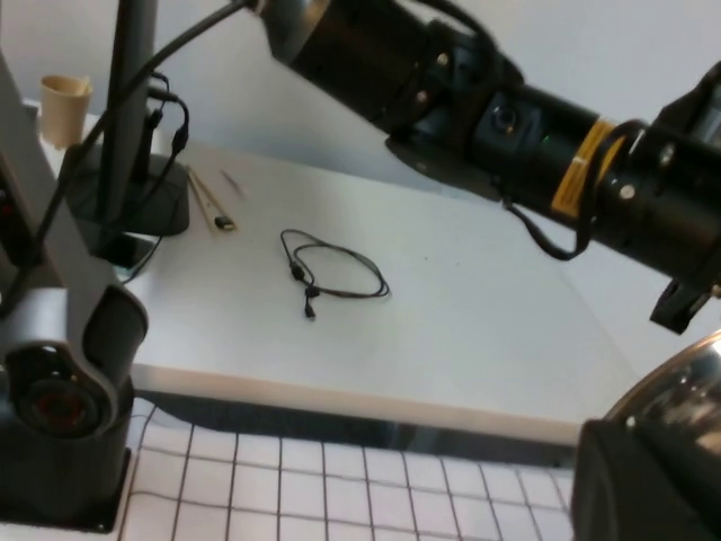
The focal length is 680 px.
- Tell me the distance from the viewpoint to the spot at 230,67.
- Approximately 1093 mm.
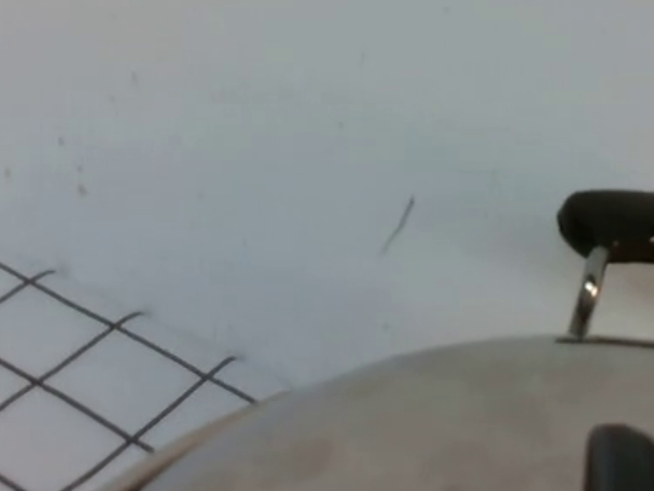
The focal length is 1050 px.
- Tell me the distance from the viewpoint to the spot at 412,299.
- Approximately 343 mm.
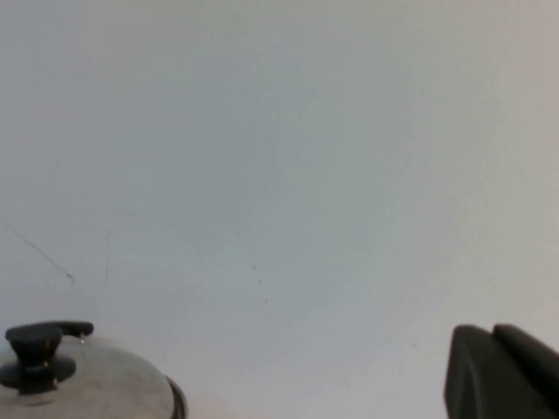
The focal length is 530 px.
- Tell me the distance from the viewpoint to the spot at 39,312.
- Approximately 540 mm.
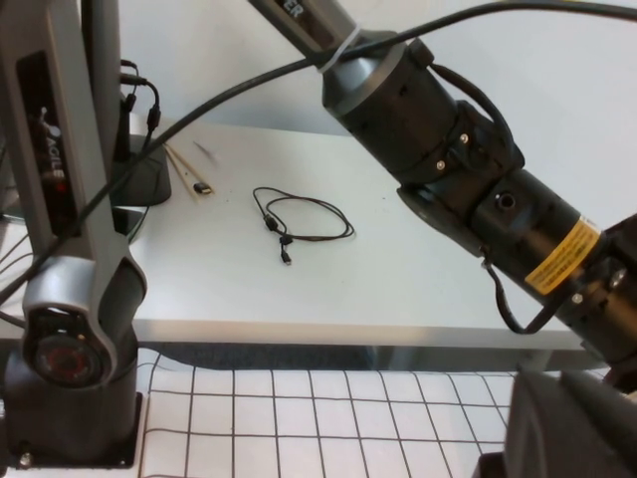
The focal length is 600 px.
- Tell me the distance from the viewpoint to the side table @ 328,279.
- Approximately 754 mm.
